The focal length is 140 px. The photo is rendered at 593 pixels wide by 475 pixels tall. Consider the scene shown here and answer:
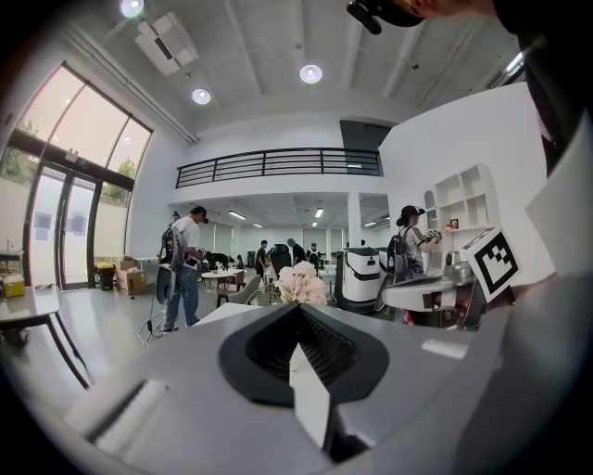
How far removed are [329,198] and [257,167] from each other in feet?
7.594

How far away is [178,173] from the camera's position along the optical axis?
12.192ft

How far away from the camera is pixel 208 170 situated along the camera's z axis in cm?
367.6

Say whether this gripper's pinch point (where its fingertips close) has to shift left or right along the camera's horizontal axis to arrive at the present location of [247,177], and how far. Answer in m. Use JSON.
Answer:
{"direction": "left", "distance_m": 1.251}

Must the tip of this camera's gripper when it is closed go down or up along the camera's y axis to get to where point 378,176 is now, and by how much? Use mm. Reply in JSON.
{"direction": "up", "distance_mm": 1519}

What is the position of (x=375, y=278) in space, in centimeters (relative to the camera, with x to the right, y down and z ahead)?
(130.1, 70.9, 204.4)

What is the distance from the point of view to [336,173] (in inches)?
133.77

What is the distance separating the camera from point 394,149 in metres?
2.530

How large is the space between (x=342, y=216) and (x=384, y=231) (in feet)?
7.923

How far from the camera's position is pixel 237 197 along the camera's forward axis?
3.475 meters

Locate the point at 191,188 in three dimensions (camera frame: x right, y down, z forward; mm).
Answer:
(-3160, -1410, 3551)

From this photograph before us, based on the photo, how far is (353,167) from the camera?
3.346 m

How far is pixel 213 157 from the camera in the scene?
146.21 inches

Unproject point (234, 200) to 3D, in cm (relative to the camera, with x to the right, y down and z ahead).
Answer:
(-198.8, -112.8, 429.4)

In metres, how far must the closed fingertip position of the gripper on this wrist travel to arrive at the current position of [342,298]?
2.492

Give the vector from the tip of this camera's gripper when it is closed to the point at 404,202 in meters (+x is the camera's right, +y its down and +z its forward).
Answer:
(2.208, -0.719, 2.288)

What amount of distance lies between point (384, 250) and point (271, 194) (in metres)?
2.741

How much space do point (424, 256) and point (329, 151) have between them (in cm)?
329.7

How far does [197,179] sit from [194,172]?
0.378 m

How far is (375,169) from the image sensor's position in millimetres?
3271

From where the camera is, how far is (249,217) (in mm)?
6148

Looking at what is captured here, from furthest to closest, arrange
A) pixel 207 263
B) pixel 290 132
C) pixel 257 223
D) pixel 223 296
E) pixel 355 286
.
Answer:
pixel 257 223 > pixel 207 263 > pixel 290 132 > pixel 355 286 > pixel 223 296

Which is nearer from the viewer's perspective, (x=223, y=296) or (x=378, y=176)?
(x=223, y=296)

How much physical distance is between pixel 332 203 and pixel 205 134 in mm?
5089

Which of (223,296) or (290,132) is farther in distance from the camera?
(290,132)

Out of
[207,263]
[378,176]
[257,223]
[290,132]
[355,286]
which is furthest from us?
[257,223]

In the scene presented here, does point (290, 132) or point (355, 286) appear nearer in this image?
point (355, 286)
